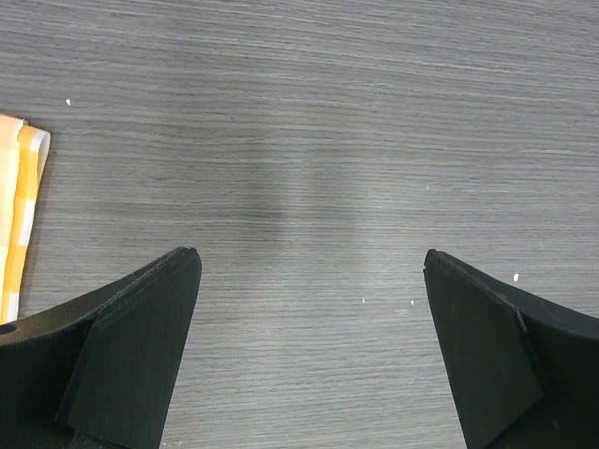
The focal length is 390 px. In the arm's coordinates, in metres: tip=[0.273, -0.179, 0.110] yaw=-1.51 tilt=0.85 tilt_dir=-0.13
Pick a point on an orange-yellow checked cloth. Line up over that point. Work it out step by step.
Orange-yellow checked cloth: at (23, 142)
Going straight down, the gripper lands at: (281, 233)
Offset right in the image ≈ -0.135 m
Offset up in the image ≈ 0.052 m
Image right, in the arm's axes = (cos(yaw), sin(yaw)) = (cos(-1.51), sin(-1.51)) = (0.061, -0.998)
Image up, in the arm's axes = (-sin(yaw), cos(yaw)) = (0.998, 0.061)
Move = offset right · image right + offset up · image up = -0.135 · (0.061, -0.998) + 0.052 · (0.998, 0.061) = (0.044, 0.138) m
Goal = tip + move = (0.273, -0.179) + (0.044, 0.138) = (0.317, -0.041) m
Length of the move = √(0.044² + 0.138²) = 0.145 m
Lined up already (within 0.02 m)? 0.145 ≥ 0.02, so no
